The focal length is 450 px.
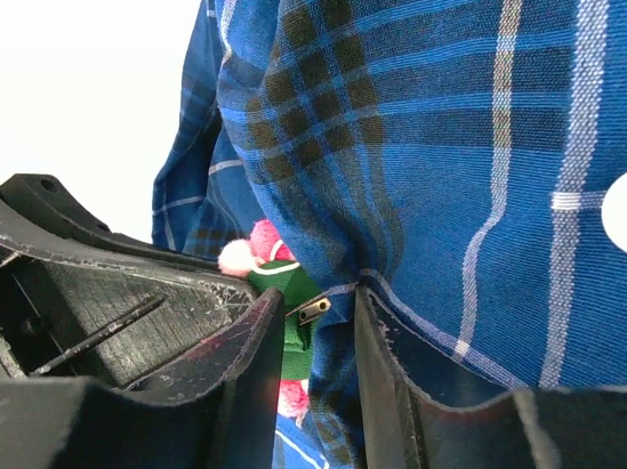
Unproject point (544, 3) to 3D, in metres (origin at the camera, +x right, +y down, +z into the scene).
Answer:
(0.037, -0.037, 0.069)

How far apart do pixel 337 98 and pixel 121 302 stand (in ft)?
0.318

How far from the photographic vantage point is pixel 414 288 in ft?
0.357

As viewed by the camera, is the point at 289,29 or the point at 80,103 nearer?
the point at 289,29

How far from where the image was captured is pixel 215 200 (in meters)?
0.248

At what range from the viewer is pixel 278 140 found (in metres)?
0.117

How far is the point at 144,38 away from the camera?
0.386 metres

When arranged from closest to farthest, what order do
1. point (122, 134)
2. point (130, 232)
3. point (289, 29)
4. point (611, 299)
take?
point (611, 299) < point (289, 29) < point (122, 134) < point (130, 232)

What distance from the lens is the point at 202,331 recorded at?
0.146 meters

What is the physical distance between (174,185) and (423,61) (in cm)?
21.2

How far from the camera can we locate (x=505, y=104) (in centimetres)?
8.0

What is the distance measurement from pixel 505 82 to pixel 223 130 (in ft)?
0.605

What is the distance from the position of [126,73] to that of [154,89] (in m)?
0.026

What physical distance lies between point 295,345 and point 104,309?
0.212 ft

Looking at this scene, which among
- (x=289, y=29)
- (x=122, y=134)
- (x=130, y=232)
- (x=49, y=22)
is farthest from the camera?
(x=130, y=232)

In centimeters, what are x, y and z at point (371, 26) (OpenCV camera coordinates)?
(1.3, -4.5, 9.7)

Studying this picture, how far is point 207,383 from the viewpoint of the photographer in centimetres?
7.4

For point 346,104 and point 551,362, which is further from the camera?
point 346,104

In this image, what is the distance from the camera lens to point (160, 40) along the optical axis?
1.281 ft

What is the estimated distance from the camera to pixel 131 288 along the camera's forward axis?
0.148m

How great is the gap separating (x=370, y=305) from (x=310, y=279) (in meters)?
0.022

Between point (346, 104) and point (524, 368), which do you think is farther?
point (346, 104)

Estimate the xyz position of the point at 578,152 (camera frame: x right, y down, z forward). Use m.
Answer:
(0.042, -0.013, 0.069)
